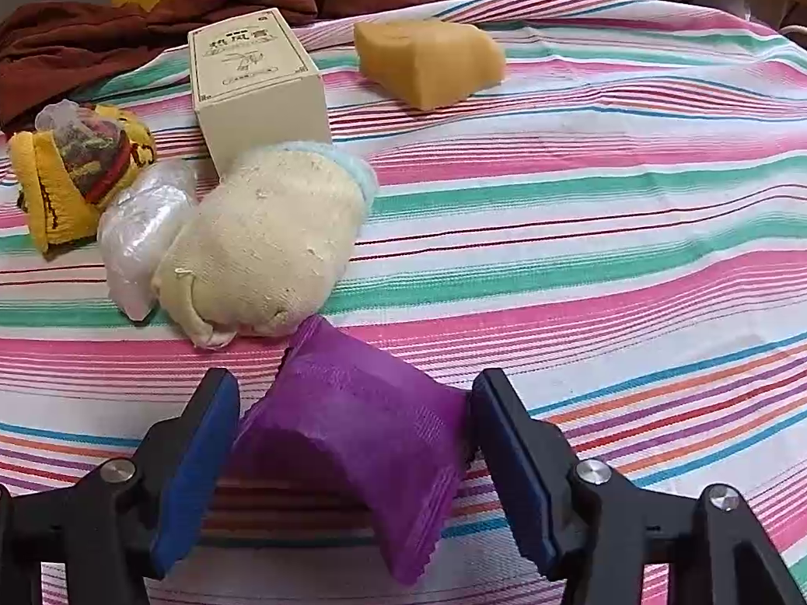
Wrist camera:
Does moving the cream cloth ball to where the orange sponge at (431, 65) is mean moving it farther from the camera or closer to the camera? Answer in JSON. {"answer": "farther"}
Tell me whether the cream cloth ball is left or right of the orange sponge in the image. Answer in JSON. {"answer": "left"}
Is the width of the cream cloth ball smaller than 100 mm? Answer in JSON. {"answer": true}
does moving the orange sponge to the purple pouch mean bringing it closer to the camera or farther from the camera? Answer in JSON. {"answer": "closer"}
